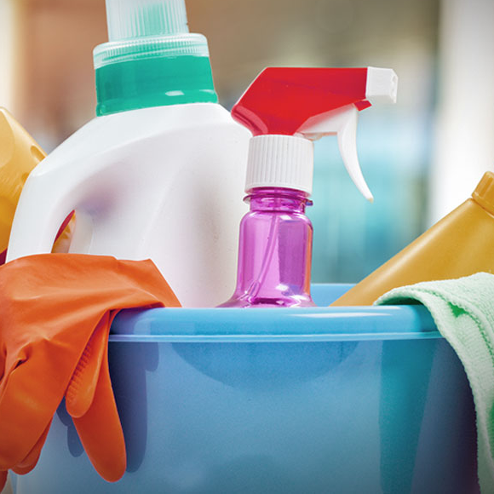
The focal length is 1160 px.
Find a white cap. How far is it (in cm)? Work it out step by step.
Location: (146, 20)
Endpoints: (107, 23), (186, 16)
Apparent size = sqrt((186 - 107)^2 + (23 - 16)^2) = 79 px
Actual size ≈ 5.4 cm
Distance from the camera = focal length * actual size / apparent size = 1160 * 5.4 / 79 = 79.3 cm
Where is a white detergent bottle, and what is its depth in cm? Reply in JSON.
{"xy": [147, 153], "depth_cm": 74.2}
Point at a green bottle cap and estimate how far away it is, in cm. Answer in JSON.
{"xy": [149, 47], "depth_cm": 77.8}
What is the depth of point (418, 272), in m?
0.730
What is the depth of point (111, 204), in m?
0.751
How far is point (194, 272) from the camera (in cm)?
74.5
